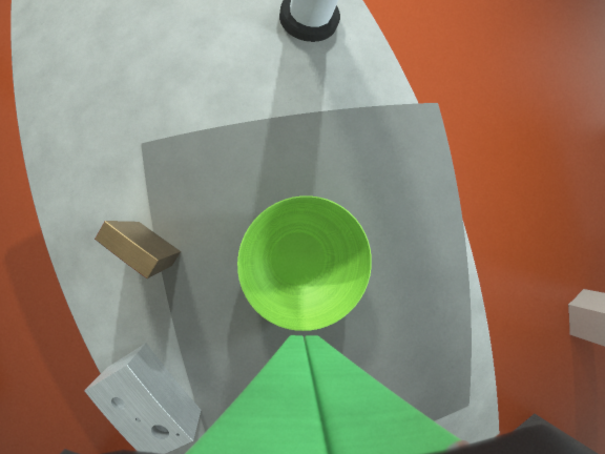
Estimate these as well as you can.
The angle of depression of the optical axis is 81°.
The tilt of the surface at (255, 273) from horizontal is 47°.
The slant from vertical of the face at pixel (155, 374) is 0°.
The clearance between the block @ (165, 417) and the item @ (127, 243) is 12 centimeters.
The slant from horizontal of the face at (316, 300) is 45°.
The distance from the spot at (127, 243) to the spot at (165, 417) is 22 centimeters.
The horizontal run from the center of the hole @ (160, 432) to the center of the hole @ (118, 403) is 6 centimeters.
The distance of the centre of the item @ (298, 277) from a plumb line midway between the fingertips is 4 centimeters.
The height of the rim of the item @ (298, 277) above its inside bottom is 6 centimeters.
